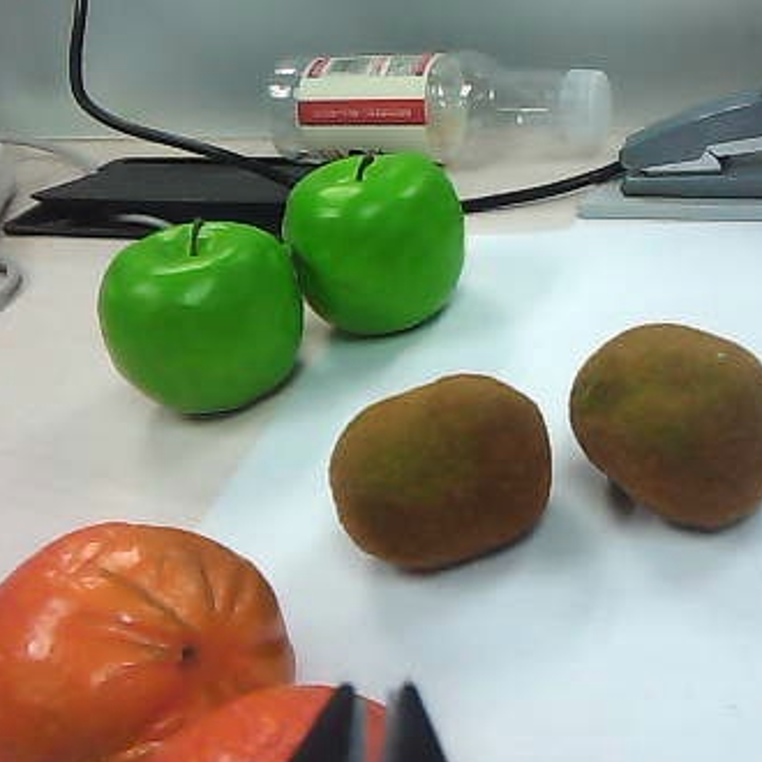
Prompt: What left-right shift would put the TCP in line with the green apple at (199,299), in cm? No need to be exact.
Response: left: 10cm

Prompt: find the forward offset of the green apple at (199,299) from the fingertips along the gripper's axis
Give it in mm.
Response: approx. 276mm

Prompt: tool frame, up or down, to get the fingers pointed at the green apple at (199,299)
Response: down

